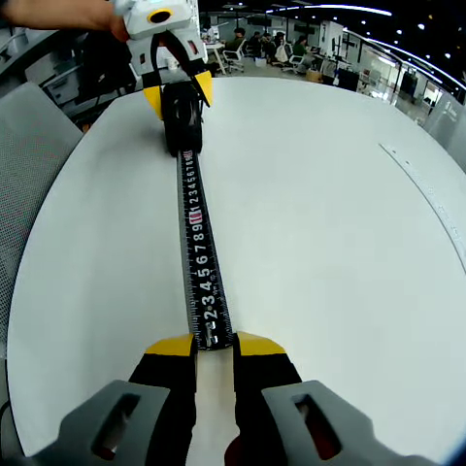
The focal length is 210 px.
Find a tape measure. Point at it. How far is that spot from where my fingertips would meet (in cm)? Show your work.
Where the fingertips would meet: at (216, 332), depth ≈ 12.5 cm
Tape measure: at (207, 306), depth ≈ 12.4 cm
Ahead = object depth − fingertip depth = 12.4 − 12.5 = -0.1 cm
Right of the fingertips ≈ -0.6 cm
Down from the fingertips ≈ -1.9 cm
Straight-line distance = √(ahead² + right² + down²) = √((-0.1)² + (-0.6)² + (-1.9)²) = 2.0 cm
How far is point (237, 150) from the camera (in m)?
0.242
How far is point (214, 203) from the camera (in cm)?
19.4
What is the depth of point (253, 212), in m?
0.185
